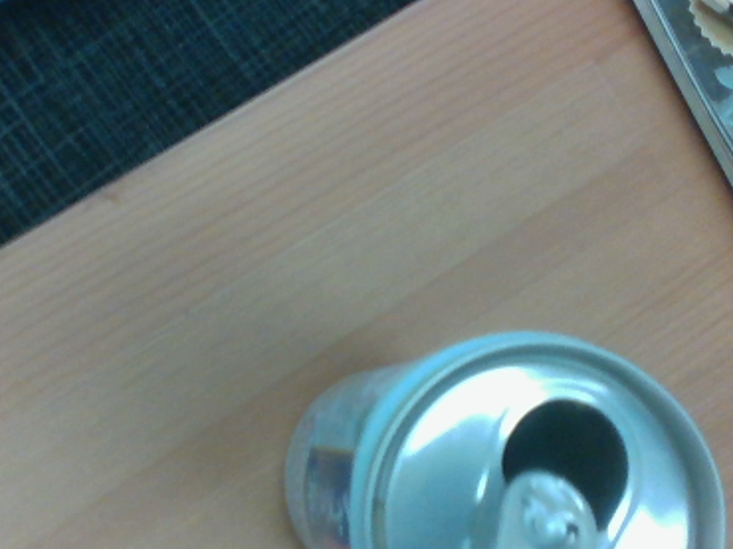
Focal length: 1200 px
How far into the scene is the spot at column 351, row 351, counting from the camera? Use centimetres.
33.8 cm
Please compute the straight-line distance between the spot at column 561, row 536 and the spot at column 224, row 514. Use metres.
0.155 m
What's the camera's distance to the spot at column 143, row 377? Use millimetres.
327 mm
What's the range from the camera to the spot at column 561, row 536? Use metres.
0.188 m
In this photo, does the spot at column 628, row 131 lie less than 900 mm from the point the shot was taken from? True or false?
true
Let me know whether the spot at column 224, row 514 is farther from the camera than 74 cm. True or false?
false
